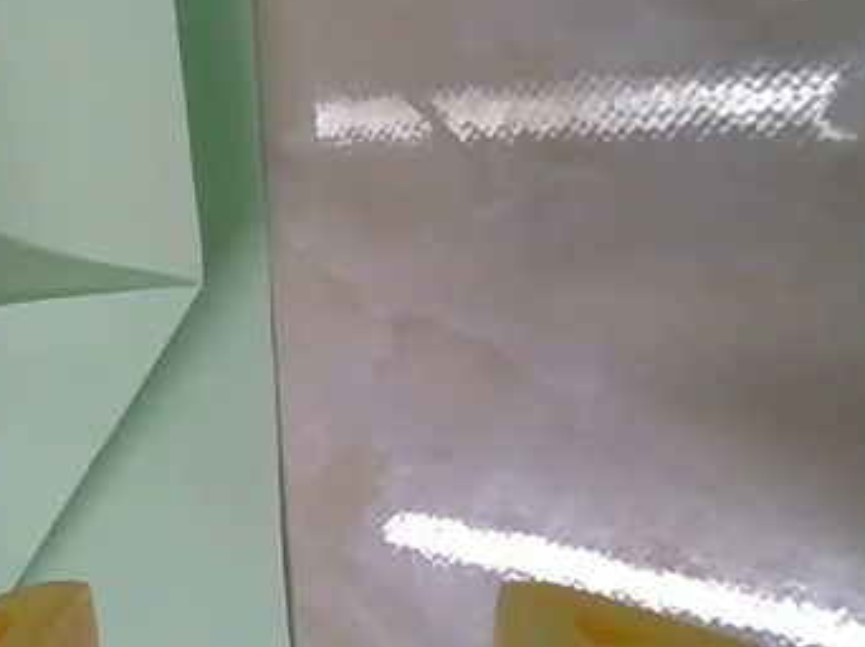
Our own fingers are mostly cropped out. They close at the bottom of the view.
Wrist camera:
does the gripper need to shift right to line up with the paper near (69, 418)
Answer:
No.
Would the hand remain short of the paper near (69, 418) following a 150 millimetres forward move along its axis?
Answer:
No.
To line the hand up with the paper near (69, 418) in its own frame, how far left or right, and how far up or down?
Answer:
40 millimetres to the left, 32 millimetres down.
